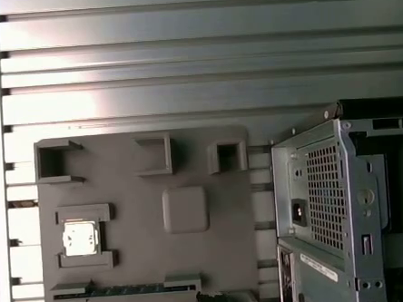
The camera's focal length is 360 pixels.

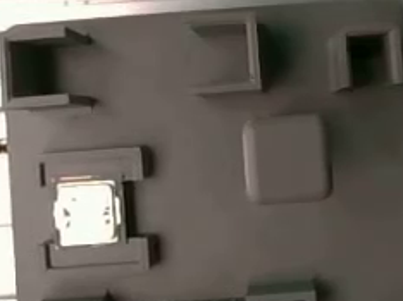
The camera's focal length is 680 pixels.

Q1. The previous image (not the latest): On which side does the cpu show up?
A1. left

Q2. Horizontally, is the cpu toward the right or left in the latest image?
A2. left

